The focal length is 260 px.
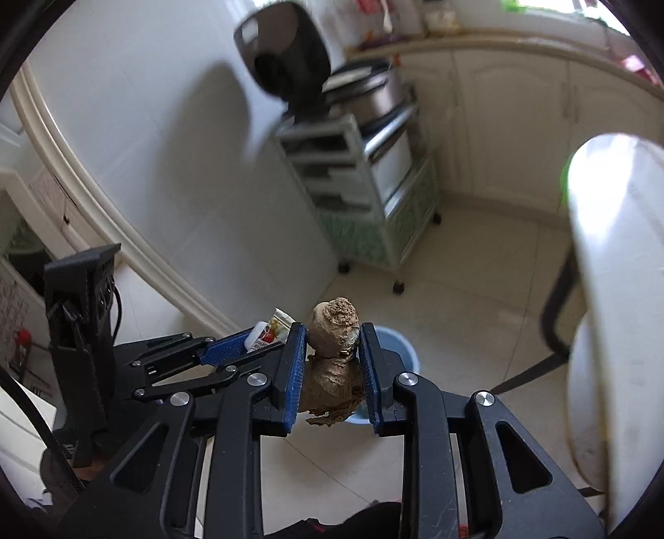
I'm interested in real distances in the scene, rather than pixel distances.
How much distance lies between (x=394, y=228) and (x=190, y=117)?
0.696 m

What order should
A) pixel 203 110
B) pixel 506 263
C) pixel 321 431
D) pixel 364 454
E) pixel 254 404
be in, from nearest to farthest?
1. pixel 254 404
2. pixel 203 110
3. pixel 364 454
4. pixel 321 431
5. pixel 506 263

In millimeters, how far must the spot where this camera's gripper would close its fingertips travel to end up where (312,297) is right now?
970

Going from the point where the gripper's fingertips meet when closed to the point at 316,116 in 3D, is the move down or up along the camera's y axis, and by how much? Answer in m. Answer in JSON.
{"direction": "up", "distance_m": 0.417}

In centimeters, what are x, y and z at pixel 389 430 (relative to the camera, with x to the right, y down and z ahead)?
(1.8, 5.1, 6.6)

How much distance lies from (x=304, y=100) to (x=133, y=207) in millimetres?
501

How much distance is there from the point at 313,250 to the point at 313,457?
2.538ft

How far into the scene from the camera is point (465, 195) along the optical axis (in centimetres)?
102.4

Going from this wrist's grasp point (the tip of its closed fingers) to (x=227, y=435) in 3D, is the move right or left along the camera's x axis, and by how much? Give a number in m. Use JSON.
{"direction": "left", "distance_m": 0.028}

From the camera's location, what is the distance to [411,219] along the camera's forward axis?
2.954ft

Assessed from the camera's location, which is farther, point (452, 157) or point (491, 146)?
point (452, 157)

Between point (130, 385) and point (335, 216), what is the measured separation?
0.821 meters

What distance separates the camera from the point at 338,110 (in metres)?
0.532

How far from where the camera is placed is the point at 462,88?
64.7cm

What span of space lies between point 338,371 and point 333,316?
0.084 ft

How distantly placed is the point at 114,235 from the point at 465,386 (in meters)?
1.068

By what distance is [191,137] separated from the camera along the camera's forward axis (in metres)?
0.538

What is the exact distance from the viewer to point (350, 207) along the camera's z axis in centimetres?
79.0

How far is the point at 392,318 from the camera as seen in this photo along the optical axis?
927 millimetres

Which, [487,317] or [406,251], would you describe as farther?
[406,251]

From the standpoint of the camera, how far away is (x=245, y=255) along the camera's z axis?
0.785 metres

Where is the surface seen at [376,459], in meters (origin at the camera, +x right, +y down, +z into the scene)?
(0.146, 0.596, 0.622)

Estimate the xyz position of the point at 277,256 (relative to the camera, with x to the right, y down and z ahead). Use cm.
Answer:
(-18.3, -3.6, 88.4)

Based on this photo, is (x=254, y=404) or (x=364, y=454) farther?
(x=364, y=454)

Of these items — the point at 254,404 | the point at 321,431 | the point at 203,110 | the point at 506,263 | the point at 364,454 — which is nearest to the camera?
the point at 254,404

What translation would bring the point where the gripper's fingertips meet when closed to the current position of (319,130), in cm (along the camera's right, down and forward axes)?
(-2.5, -37.7, 44.5)

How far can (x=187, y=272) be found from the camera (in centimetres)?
65.1
